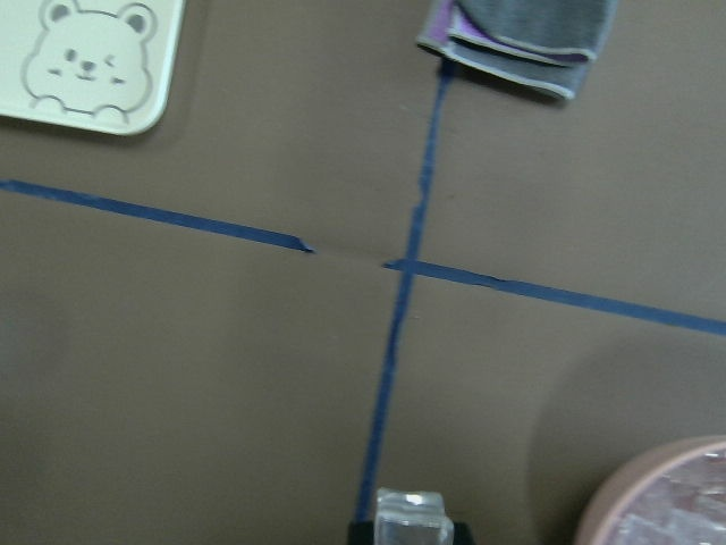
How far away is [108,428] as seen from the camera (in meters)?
0.41

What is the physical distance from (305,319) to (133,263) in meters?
0.15

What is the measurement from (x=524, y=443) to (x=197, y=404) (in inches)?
9.78

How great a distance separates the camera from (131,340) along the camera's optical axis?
417 mm

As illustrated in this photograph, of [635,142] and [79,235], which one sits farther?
[79,235]

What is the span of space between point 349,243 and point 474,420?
0.529 feet

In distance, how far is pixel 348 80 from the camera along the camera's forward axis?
1.339 ft

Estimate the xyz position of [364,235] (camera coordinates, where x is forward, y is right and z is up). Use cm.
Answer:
(40.1, 0.0, 2.7)

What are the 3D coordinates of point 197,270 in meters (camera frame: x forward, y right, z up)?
(0.413, -0.131, 0.000)

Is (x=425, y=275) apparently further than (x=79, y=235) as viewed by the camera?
No

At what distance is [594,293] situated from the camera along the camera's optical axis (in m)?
0.38

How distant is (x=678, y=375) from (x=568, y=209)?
0.462 feet

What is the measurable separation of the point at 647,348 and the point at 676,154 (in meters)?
0.14

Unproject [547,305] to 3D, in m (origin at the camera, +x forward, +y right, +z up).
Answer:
(0.384, 0.134, -0.026)

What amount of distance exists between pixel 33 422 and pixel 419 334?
1.045ft

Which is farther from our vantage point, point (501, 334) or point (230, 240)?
point (230, 240)

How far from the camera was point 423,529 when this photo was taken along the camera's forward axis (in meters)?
0.15

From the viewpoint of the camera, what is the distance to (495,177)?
39.3 centimetres

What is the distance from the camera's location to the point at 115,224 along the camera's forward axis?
0.42 metres

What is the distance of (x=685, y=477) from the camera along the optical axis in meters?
0.33

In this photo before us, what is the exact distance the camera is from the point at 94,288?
0.42 m
